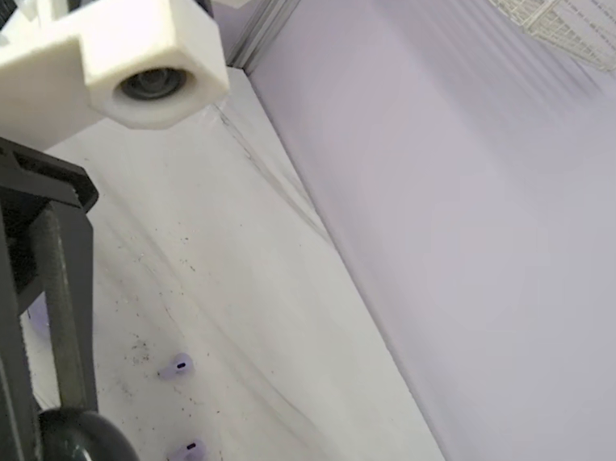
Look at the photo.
Operator: Depth reading at pixel (177,347)?
[1] 30.8 cm
[2] 46.9 cm
Robot: 2
Operator: Find which of pixel (148,2) and pixel (569,297) lies farther from the camera.
[1] pixel (148,2)
[2] pixel (569,297)
Robot: 2
Operator: How far is pixel (593,264) from me, looking through this camera?
[1] 151.8 cm
[2] 108.4 cm
[3] 77.3 cm
[4] 55.2 cm
Robot: 4
